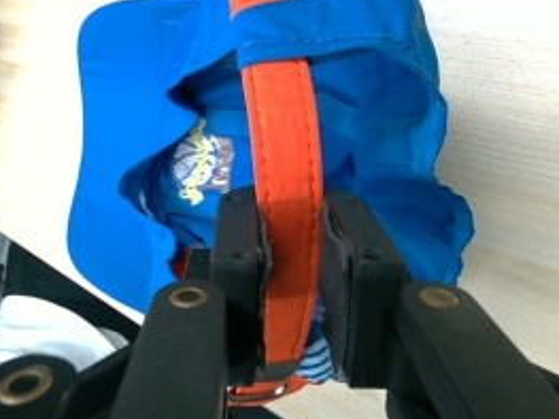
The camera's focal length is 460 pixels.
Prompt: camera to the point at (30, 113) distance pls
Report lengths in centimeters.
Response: About 33.9 centimeters.

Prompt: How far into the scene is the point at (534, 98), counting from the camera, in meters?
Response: 0.175 meters.

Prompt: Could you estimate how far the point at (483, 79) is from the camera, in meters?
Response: Somewhere near 0.183 meters.

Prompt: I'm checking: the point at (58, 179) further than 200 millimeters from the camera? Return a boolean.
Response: true

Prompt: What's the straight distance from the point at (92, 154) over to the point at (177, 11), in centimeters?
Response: About 11.6 centimeters, straight-line.

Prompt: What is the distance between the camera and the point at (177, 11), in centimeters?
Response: Roughly 21.4 centimeters from the viewpoint.

